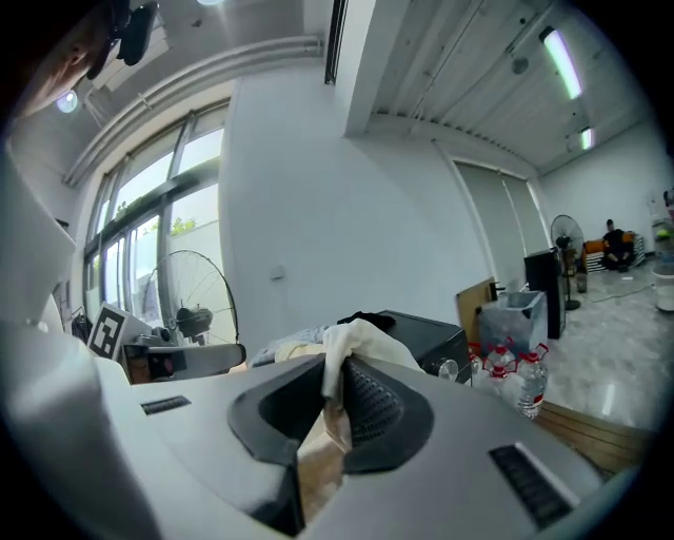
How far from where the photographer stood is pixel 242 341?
0.90 metres

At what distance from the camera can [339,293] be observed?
103.6cm

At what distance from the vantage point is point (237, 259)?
962mm

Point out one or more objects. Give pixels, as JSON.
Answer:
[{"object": "cloth", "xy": [353, 340]}]

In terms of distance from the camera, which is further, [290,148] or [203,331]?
[290,148]

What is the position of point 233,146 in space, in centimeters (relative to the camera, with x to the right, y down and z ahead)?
(-93.4, -114.8, 103.1)

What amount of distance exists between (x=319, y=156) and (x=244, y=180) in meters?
0.62

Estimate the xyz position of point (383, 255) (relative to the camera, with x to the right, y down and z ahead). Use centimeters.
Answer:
(32.3, -14.0, 110.7)

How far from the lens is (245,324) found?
3.046ft

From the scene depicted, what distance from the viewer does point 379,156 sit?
3.946ft

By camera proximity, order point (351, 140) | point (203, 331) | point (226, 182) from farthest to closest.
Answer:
point (351, 140) → point (226, 182) → point (203, 331)

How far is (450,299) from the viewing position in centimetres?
116.1

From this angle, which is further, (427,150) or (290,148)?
(427,150)

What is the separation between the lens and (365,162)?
1174mm

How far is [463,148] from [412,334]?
2.58 meters

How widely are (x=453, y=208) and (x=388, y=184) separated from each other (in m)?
0.70

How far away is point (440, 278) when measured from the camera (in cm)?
116.3

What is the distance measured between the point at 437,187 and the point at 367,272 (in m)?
1.13
